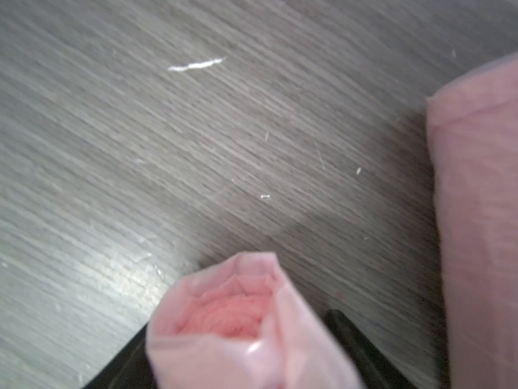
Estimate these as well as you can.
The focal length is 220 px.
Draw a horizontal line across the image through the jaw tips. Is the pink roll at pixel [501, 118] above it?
Yes.
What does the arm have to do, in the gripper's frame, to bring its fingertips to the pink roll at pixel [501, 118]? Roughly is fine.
Right: 0.07 meters, up: 0.08 meters, forward: 0.00 meters.
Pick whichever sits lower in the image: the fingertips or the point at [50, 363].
The point at [50, 363].
